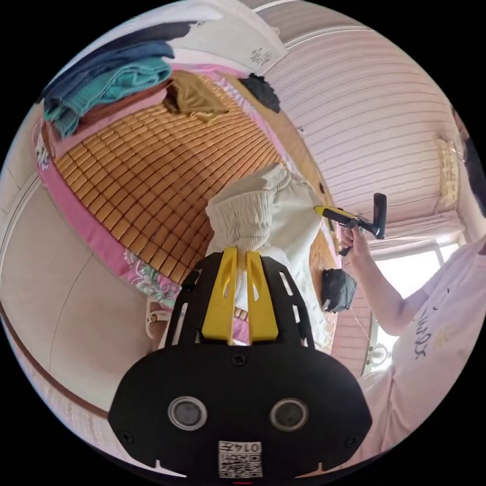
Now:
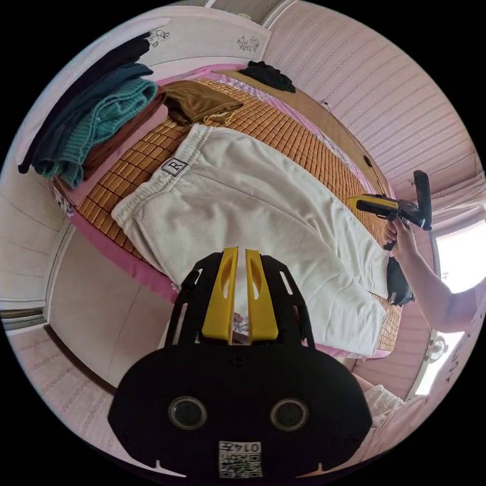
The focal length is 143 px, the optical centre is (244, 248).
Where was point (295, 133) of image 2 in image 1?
[263, 148]
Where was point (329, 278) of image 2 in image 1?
hidden
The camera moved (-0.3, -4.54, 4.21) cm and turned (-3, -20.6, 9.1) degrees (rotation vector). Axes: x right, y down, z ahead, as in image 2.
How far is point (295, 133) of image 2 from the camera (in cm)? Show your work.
Match in image 1: (263, 148)
Lens distortion: too large to triangulate
Depth by eye ≈ 45.2 cm
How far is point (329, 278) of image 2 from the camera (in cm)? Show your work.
Match in image 1: hidden, so can't triangulate
Depth by eye ≈ 30.8 cm
